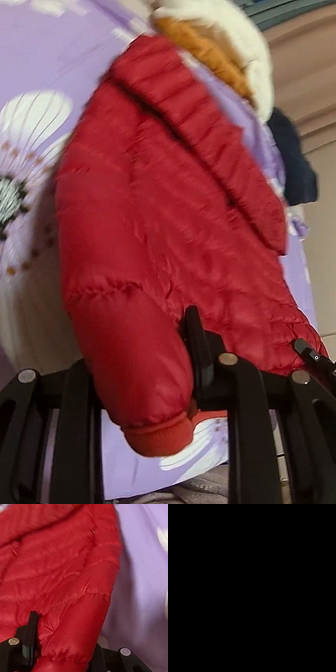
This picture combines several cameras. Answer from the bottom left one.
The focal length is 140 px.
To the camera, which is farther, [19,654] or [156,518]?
[156,518]

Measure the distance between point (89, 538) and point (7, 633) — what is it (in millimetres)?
159

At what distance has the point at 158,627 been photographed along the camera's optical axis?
12.5 cm

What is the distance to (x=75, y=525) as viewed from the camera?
0.660 ft

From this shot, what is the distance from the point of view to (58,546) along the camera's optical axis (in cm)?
19.7

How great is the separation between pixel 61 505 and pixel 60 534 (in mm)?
59

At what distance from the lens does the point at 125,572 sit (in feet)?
0.535

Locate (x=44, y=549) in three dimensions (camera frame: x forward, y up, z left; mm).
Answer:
(207, 62, 61)

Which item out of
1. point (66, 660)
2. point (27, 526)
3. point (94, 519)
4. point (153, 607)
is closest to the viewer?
point (66, 660)

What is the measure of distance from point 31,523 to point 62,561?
0.423 ft

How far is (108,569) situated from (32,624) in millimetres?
77

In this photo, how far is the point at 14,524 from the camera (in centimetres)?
26.1

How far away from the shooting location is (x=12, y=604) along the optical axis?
0.167m

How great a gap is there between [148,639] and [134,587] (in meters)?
0.059

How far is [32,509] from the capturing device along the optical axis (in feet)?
0.793

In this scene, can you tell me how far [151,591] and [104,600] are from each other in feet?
0.250

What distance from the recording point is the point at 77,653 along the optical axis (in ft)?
0.223

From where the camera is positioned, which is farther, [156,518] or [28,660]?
[156,518]

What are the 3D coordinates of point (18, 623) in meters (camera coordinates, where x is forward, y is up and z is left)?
(0.150, -0.044, 0.077)

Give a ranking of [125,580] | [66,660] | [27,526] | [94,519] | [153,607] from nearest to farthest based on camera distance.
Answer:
[66,660] < [153,607] < [125,580] < [94,519] < [27,526]

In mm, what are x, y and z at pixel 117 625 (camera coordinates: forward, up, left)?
(144, -40, -37)

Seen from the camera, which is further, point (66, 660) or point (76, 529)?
point (76, 529)

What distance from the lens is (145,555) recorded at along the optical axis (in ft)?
0.519
